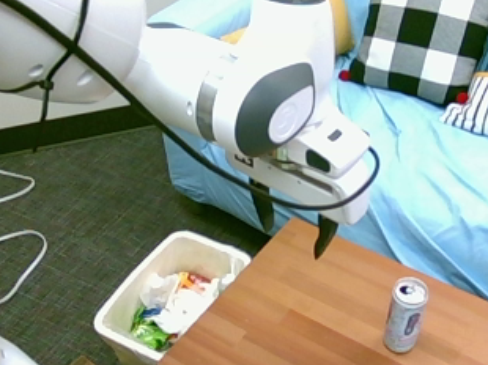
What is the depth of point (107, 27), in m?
0.356
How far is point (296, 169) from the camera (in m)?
0.737
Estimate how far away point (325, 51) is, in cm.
61.8
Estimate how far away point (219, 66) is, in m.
0.571
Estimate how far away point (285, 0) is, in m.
0.578
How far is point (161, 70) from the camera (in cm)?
59.2
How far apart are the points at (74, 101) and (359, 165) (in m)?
0.380
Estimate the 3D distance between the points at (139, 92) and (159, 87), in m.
0.020
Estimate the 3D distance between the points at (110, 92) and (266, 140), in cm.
21.1
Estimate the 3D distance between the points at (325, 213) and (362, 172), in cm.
8.1
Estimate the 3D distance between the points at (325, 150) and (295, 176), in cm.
8.2
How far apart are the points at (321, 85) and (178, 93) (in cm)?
15.1
